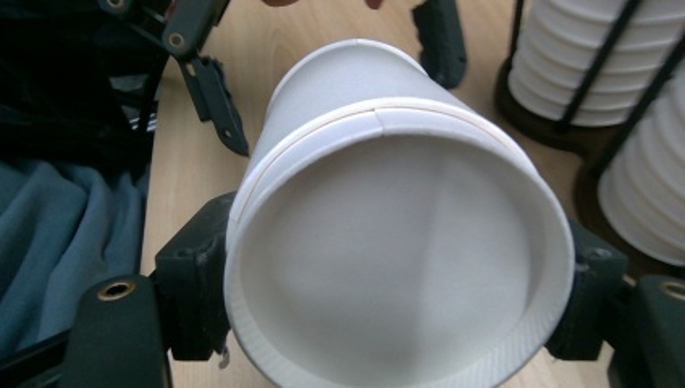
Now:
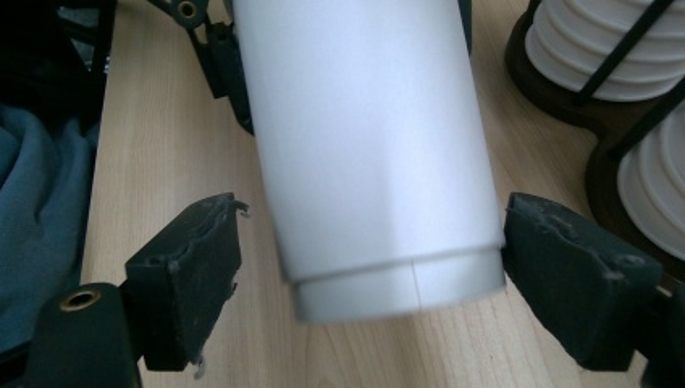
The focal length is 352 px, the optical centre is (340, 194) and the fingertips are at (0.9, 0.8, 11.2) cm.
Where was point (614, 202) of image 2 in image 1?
[598, 214]
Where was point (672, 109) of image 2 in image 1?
[632, 129]
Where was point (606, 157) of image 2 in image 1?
[589, 175]
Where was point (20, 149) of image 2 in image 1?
[88, 200]
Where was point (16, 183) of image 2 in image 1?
[88, 227]
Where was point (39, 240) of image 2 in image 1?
[105, 273]
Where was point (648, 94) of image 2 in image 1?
[617, 119]
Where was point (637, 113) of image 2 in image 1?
[613, 135]
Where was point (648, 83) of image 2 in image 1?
[617, 108]
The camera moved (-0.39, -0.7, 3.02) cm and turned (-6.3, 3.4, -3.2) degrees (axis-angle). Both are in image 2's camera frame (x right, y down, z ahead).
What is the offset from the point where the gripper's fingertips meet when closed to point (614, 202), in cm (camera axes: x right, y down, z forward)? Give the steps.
In image 1: (598, 214)
Lens distortion: small
Without the rotation = (598, 214) rotated by (6.3, -3.4, 3.2) degrees = (566, 188)
Disparity in x = 566 - 614 = -48 px
Pixels from centre = 566 - 340 = 226 px
Depth = (focal length * move right - pixels from centre * move ahead) / disparity = (352 * (-0.39) - 226 * 3.02) / (-48) = (-137.28 - 682.52) / (-48) = -819.8 / (-48) = 17.1 cm
Right of the camera ≈ 13.5 cm
Down from the camera ≈ 0.4 cm
Offset = (right, down, depth) - fingertips = (13.5, 0.4, 17.1) - (0.9, 0.8, 11.2) = (12.6, -0.4, 5.9) cm
Between the fingers? no
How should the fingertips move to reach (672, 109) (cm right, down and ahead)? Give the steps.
In image 1: (632, 129)
Lens distortion: small
Without the rotation = (632, 129) rotated by (6.3, -3.4, 3.2) degrees = (609, 108)
Disparity in x = 609 - 672 = -63 px
Pixels from centre = 609 - 340 = 269 px
Depth = (focal length * move right - pixels from centre * move ahead) / disparity = (352 * (-0.39) - 269 * 3.02) / (-63) = (-137.28 - 812.38) / (-63) = -949.66 / (-63) = 15.1 cm
Right of the camera ≈ 14.4 cm
Down from the camera ≈ -3.7 cm
Offset = (right, down, depth) - fingertips = (14.4, -3.7, 15.1) - (0.9, 0.8, 11.2) = (13.5, -4.5, 3.9) cm
Between the fingers? no
